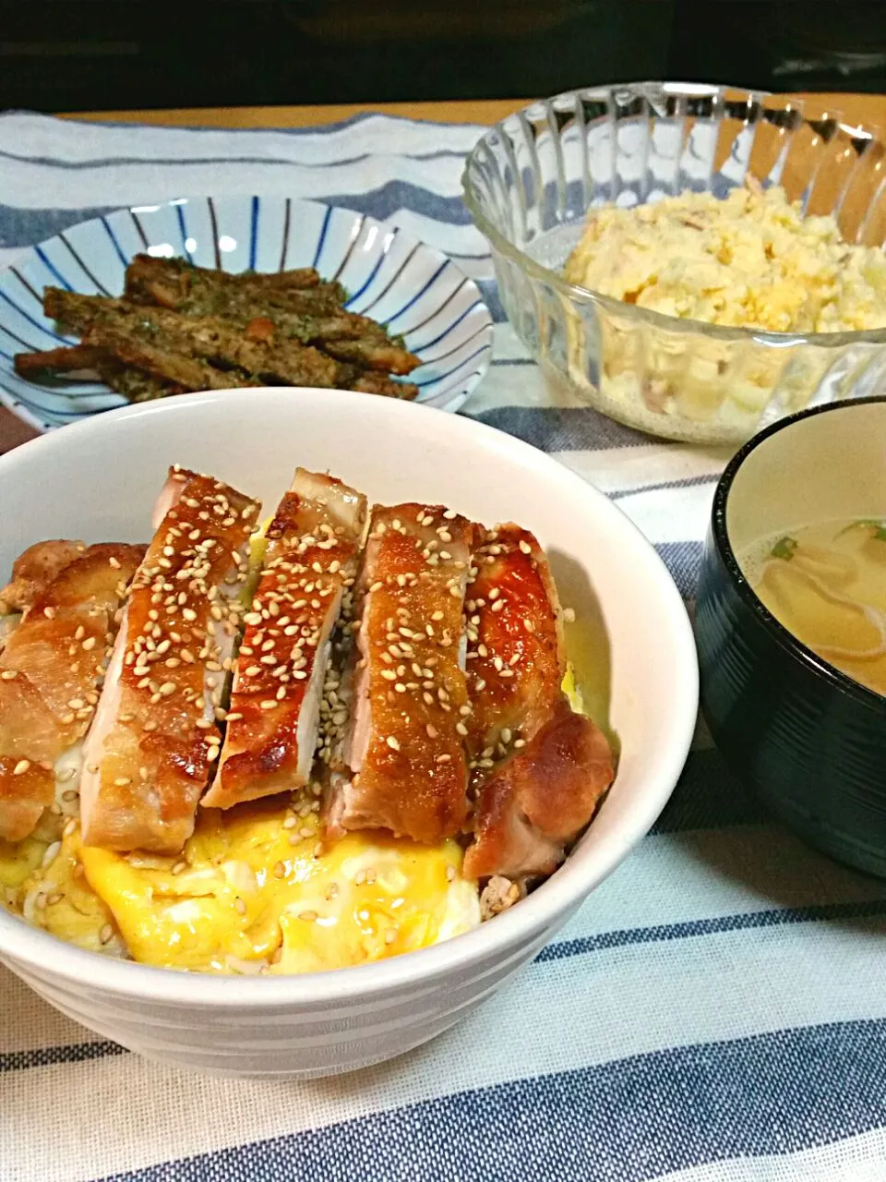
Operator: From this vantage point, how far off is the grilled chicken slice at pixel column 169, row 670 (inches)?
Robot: Approx. 12.6 inches.
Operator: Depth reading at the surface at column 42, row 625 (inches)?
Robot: Approx. 13.0 inches.
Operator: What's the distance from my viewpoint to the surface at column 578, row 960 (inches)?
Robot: Approx. 13.6 inches.
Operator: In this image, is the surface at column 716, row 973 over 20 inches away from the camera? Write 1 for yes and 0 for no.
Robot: 0
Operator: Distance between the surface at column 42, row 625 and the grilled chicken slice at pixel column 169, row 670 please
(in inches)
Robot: Approx. 1.2 inches.
